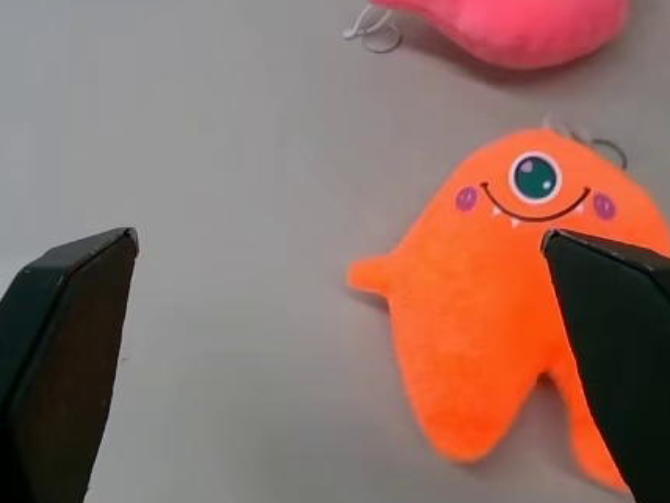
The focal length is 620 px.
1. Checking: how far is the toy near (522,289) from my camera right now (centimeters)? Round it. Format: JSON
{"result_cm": 19}
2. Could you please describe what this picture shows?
Two dark gripper fingers reach over a plain grey surface where a smiling orange plush monster lies near a pink soft item that is partly out of view.
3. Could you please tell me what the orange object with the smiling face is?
It is a plush monster toy.
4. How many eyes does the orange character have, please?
It has one eye.
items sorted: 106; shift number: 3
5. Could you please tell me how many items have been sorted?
106 items have been sorted.
